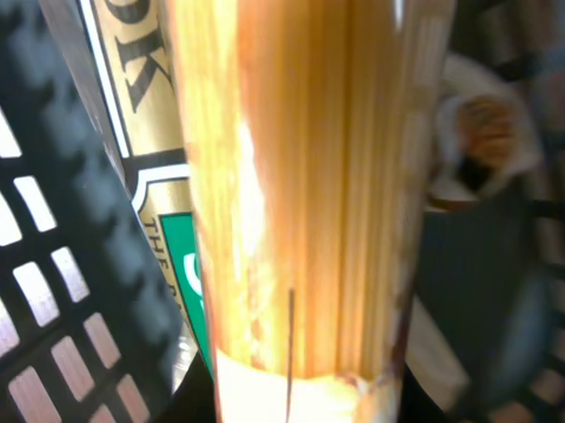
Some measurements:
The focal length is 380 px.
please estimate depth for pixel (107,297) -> ~20cm.
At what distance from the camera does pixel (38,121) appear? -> ~19cm.
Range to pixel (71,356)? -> ~17cm.
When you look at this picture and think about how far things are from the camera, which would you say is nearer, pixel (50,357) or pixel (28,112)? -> Pixel (50,357).
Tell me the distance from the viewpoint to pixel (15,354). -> ~15cm.
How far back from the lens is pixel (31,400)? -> ~14cm.
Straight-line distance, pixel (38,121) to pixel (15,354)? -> ~11cm.
